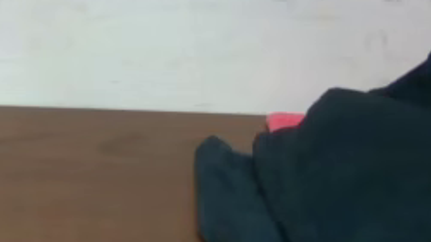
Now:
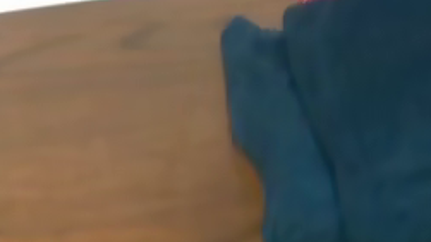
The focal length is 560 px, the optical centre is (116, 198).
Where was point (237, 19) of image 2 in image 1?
[212, 138]
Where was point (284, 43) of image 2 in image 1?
[253, 161]
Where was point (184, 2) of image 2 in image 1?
[164, 123]
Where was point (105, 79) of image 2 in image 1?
[83, 171]
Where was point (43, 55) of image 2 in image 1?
[28, 145]
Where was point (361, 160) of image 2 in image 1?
out of view
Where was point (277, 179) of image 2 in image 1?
out of view
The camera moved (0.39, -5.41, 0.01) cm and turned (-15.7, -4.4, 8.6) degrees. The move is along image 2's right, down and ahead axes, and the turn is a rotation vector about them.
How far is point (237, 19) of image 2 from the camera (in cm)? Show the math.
In image 1: (212, 138)
Lens distortion: small
With the camera's turn undone = (212, 138) rotated by (15.7, 4.4, -8.6) degrees = (243, -47)
Shift in y = -47 - 19 = -66 px
Pixels from centre = -47 - 198 = -245 px
Depth = (focal length * move down - pixels from centre * move ahead) / shift = (560 * (-5.41) - (-245) * 0.01) / (-66) = (-3029.6 - (-2.45)) / (-66) = -3027.15 / (-66) = 45.9 cm
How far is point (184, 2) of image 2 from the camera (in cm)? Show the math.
In image 1: (164, 123)
Lens distortion: small
With the camera's turn undone = (164, 123) rotated by (15.7, 4.4, -8.6) degrees = (188, -55)
Shift in y = -55 - 2 = -57 px
Pixels from centre = -55 - 198 = -253 px
Depth = (focal length * move down - pixels from centre * move ahead) / shift = (560 * (-5.41) - (-253) * 0.01) / (-57) = (-3029.6 - (-2.53)) / (-57) = -3027.07 / (-57) = 53.1 cm
